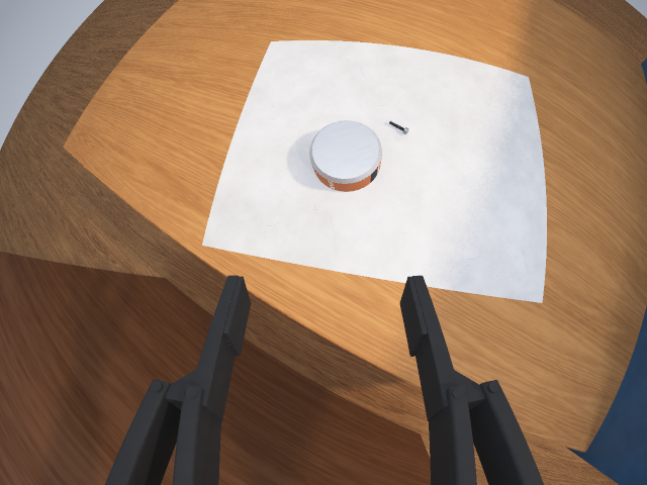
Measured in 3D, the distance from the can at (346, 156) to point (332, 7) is 36.1 centimeters.
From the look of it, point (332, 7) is 41.5 centimeters from the camera.
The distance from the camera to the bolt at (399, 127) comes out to 34.4 centimeters.
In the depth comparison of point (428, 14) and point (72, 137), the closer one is point (428, 14).
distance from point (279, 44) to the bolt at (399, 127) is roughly 26.6 centimeters
